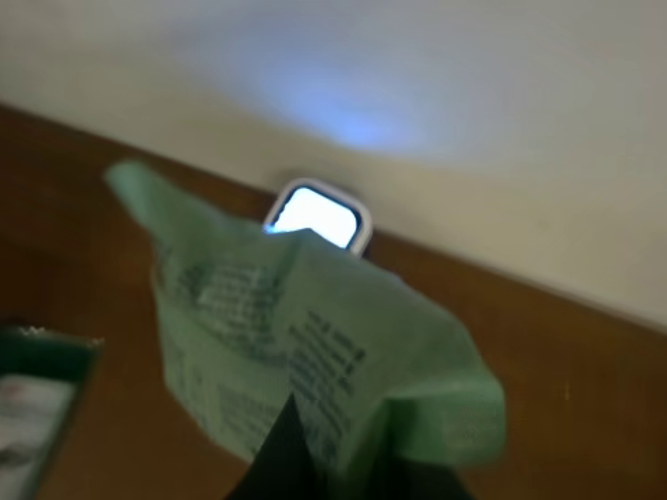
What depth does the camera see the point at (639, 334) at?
42.3 centimetres
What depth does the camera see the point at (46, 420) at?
38.9 centimetres
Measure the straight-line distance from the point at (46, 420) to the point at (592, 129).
48.4 centimetres
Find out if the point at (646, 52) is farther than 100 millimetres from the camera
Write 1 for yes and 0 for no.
1
